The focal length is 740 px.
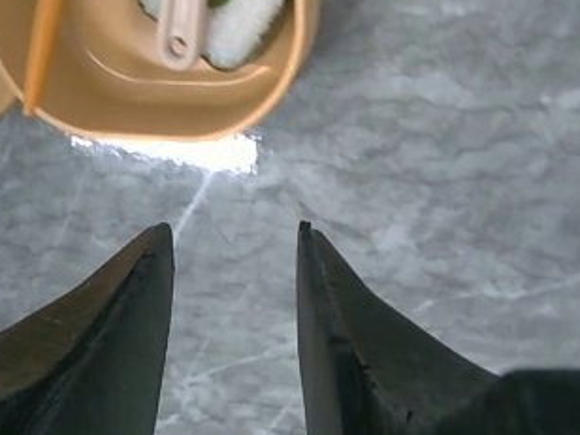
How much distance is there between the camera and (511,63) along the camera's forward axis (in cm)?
24.0

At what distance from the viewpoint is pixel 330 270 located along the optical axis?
117 mm

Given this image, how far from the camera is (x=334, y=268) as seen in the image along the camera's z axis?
0.119 metres

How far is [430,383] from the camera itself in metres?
0.075

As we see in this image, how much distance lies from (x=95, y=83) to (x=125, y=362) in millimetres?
169

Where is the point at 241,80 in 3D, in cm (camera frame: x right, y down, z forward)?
(-1.6, -4.7, 24.8)

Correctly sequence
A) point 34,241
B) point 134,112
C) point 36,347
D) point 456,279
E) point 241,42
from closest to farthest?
point 36,347
point 241,42
point 134,112
point 456,279
point 34,241

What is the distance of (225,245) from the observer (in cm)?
28.5

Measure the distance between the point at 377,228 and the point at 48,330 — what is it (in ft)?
0.621

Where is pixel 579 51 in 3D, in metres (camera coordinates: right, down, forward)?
(0.092, -0.053, 0.235)

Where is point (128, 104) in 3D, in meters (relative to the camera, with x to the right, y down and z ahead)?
(-0.055, -0.039, 0.250)

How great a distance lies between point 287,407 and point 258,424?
1.6cm

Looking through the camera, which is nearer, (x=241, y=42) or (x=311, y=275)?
(x=311, y=275)

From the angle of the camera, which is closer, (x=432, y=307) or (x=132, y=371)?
(x=132, y=371)

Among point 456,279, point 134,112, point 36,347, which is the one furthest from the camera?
point 456,279

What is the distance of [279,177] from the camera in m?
0.270

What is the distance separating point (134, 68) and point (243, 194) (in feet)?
0.199

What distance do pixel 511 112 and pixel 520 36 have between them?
0.025 m

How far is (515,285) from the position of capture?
269mm

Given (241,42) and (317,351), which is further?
(241,42)

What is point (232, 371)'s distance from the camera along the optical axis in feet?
1.003

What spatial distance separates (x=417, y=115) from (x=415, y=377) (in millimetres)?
185

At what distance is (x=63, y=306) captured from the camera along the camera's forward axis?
3.98 inches
